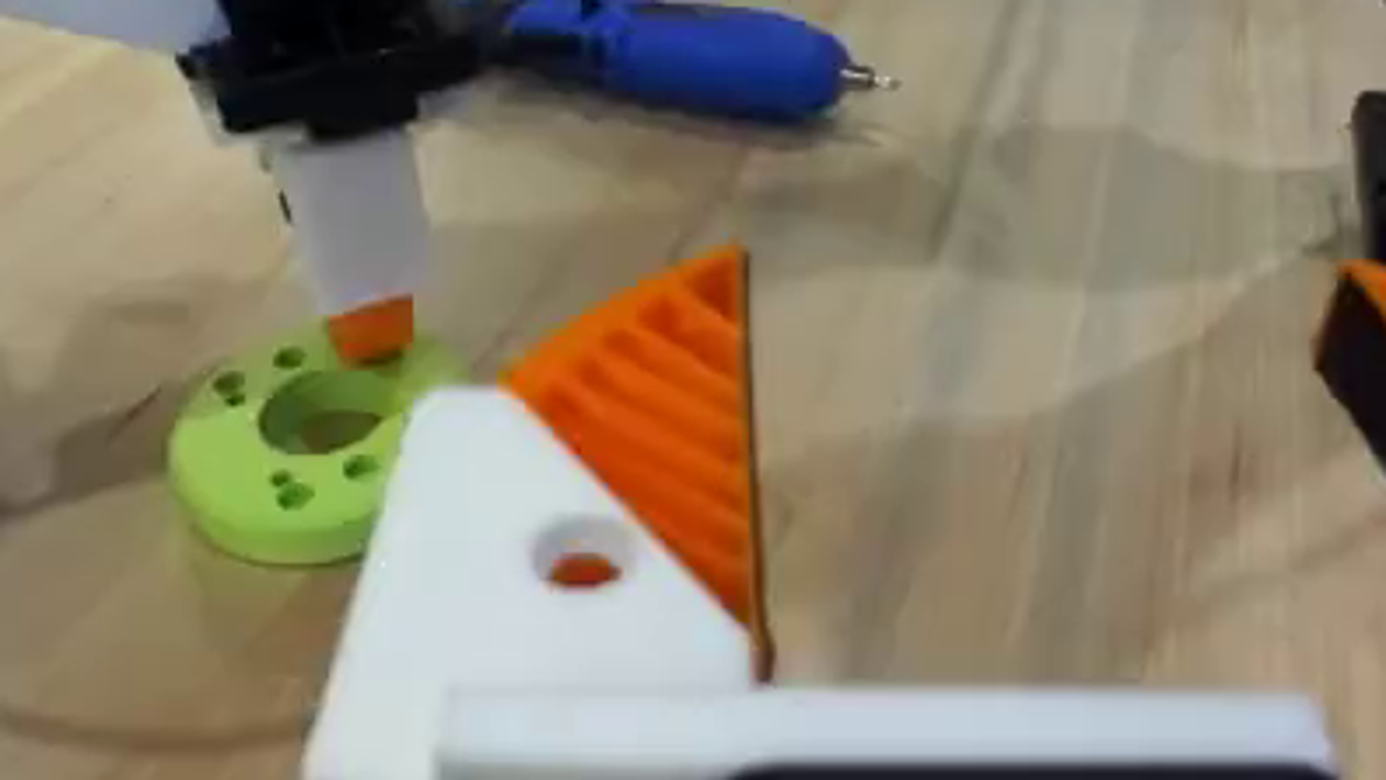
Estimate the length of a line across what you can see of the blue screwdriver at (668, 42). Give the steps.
Actual size ≈ 4.6 cm
Edge pixels: (661, 107), (673, 2)
Size in the image = √((673 - 661)² + (107 - 2)²) = 106 px
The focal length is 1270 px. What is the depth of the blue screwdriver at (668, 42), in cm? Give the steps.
Depth = focal length × actual size / size in the image = 1270 × 4.6 / 106 = 55.1 cm
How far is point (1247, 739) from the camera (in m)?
0.102
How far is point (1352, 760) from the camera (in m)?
0.313
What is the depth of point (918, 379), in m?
0.425
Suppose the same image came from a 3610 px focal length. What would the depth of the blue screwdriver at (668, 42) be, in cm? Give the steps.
Depth = focal length × actual size / size in the image = 3610 × 4.6 / 106 = 156.7 cm
